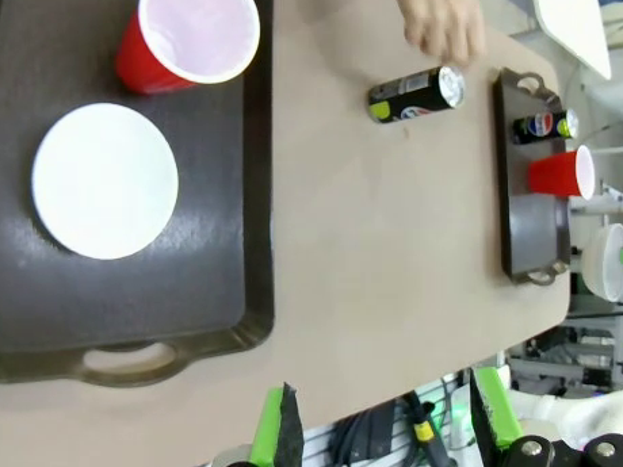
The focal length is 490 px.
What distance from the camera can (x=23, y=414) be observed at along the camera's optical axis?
13.49 inches

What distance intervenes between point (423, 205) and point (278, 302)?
307mm

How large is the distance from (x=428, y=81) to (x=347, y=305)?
284 millimetres

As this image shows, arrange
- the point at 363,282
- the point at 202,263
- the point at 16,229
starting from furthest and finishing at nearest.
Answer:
the point at 363,282 → the point at 202,263 → the point at 16,229

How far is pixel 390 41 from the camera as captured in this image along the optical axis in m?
0.690

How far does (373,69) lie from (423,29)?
0.208 m

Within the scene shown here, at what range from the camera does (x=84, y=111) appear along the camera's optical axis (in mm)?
333

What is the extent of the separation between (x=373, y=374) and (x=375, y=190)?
0.244 m

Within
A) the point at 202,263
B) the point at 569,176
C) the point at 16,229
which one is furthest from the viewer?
the point at 569,176

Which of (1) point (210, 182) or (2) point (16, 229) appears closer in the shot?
(2) point (16, 229)

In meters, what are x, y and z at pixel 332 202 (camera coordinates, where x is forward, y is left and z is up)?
(0.579, -0.025, 0.037)

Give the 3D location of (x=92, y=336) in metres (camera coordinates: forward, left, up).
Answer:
(0.388, 0.188, -0.088)

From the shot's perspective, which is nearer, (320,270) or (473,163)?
(320,270)

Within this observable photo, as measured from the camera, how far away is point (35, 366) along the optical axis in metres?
0.347

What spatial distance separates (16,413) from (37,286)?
109 mm

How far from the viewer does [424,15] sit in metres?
0.437

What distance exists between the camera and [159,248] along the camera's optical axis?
1.437ft

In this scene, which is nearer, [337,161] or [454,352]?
[337,161]

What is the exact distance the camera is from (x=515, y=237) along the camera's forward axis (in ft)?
2.719

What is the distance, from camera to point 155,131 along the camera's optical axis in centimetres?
37.1

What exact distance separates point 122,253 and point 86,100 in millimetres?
143

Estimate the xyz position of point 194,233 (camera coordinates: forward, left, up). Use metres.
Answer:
(0.465, 0.113, 0.000)

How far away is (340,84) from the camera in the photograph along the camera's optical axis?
598 mm
